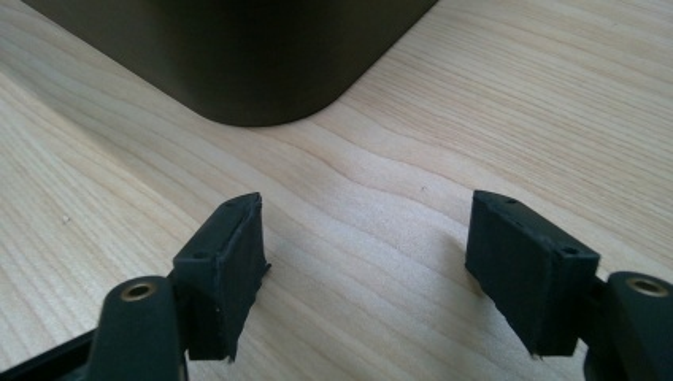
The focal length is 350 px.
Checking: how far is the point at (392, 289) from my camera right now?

10 cm.

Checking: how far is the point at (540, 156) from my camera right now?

13 cm.

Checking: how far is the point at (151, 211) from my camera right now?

12 cm.

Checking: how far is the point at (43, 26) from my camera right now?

17 cm.

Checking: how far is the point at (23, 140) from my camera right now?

13 cm.

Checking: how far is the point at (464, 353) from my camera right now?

9 cm.

